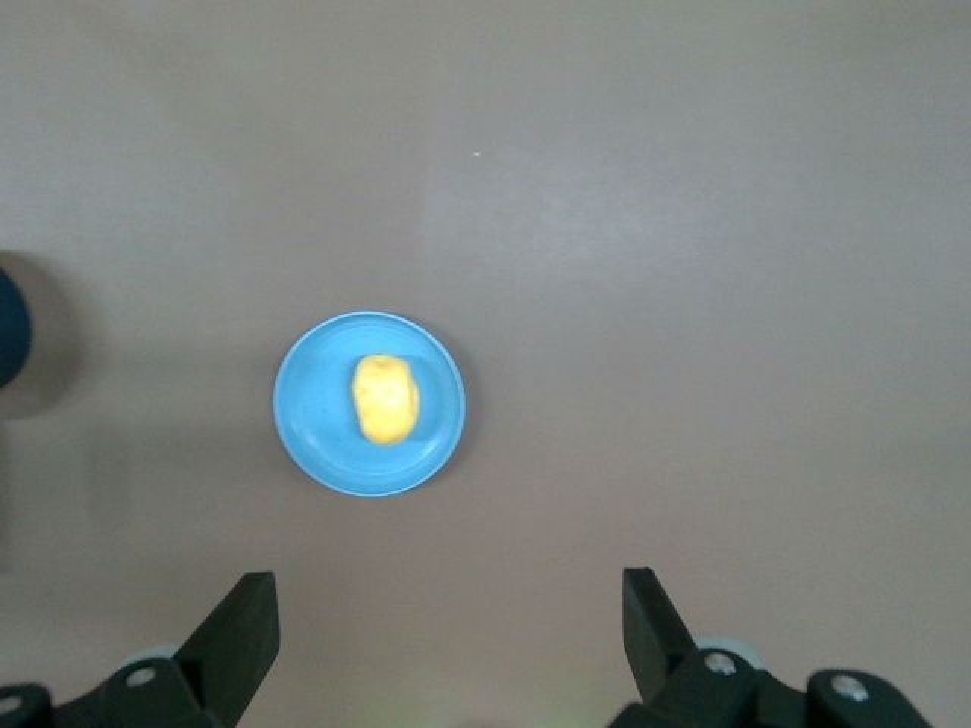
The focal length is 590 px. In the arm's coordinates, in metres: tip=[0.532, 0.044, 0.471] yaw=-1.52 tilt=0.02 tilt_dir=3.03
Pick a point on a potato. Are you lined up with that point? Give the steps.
Potato: pixel (383, 387)
Spot straight below the gripper: (476, 360)
Gap right in the picture ≈ -0.093 m
Gap up in the picture ≈ -0.019 m
Picture right, in the arm's axes = (cos(yaw), sin(yaw)) = (cos(-1.52), sin(-1.52)) = (0.051, -0.999)
Picture up, in the arm's axes = (-sin(yaw), cos(yaw)) = (0.999, 0.051)
Move = gap right × picture right + gap up × picture up = -0.093 × (0.051, -0.999) + (-0.019) × (0.999, 0.051) = (-0.024, 0.092) m
Target = tip + move = (0.532, 0.044) + (-0.024, 0.092) = (0.508, 0.136) m
Distance to move = √((-0.024)² + 0.092²) = 0.095 m
Lined up (within 0.02 m)? 0.095 ≥ 0.02, so no
